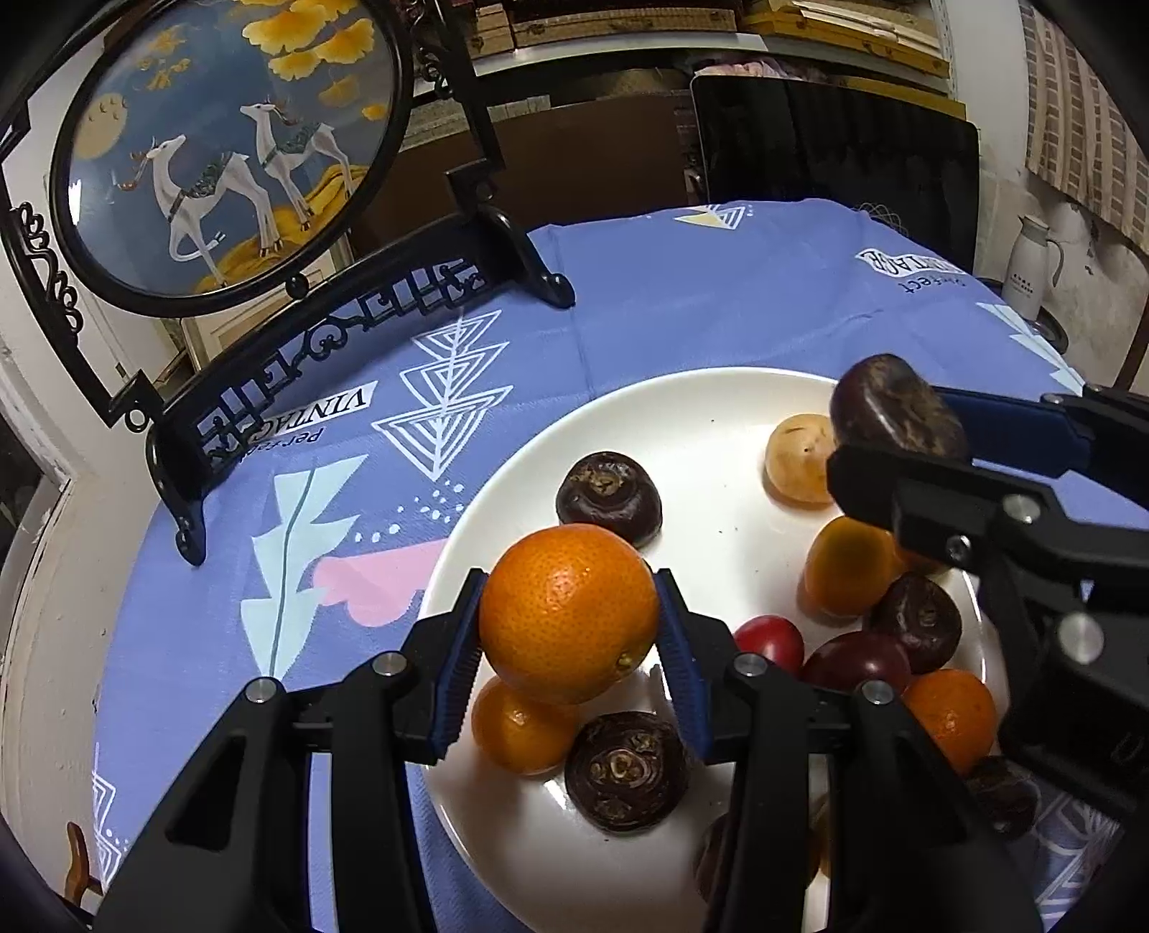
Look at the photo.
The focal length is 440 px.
closer to viewer the white plate vs the round orange fruit seen at 568,607 ... The round orange fruit.
